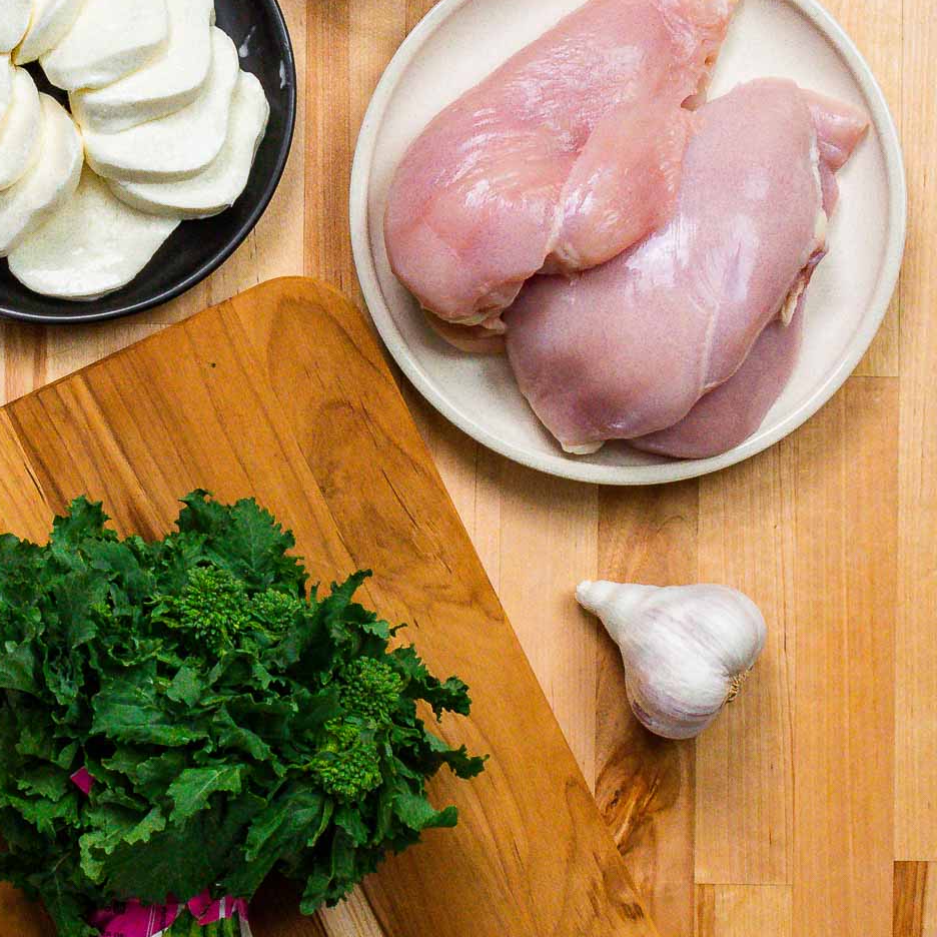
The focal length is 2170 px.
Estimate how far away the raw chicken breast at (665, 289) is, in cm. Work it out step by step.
Edge pixels: (848, 109), (541, 426)
True size ~ 17.3 cm
Size in pixels = sqrt((848 - 541)**2 + (426 - 109)**2) = 441 px
Distance = focal length * true size / size in pixels = 2170 * 17.3 / 441 = 85.1 cm
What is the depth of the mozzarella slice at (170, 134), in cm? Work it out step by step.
Edge pixels: (93, 170), (237, 56)
True size ~ 7.2 cm
Size in pixels = sqrt((237 - 93)**2 + (170 - 56)**2) = 184 px
Distance = focal length * true size / size in pixels = 2170 * 7.2 / 184 = 84.9 cm
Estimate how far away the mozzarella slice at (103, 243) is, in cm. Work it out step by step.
Edge pixels: (9, 267), (178, 220)
True size ~ 7.0 cm
Size in pixels = sqrt((178 - 9)**2 + (267 - 220)**2) = 175 px
Distance = focal length * true size / size in pixels = 2170 * 7.0 / 175 = 86.8 cm
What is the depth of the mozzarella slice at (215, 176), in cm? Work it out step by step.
Edge pixels: (116, 197), (260, 82)
True size ~ 7.3 cm
Size in pixels = sqrt((260 - 116)**2 + (197 - 82)**2) = 184 px
Distance = focal length * true size / size in pixels = 2170 * 7.3 / 184 = 86.1 cm
